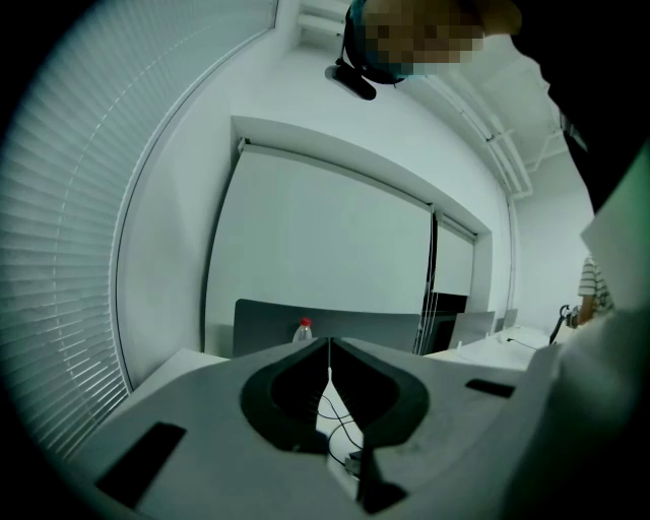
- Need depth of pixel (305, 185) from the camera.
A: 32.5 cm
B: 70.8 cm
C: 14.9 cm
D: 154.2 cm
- B
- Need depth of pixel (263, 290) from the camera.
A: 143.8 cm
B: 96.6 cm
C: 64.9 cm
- C
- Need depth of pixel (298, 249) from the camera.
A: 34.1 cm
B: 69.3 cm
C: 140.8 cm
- B
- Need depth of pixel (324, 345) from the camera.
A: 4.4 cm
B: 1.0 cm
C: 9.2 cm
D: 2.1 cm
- C
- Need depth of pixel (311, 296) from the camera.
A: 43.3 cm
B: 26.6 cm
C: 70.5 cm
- C
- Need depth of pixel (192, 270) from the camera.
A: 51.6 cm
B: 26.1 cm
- A
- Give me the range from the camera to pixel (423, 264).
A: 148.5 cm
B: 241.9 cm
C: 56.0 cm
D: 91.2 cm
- D
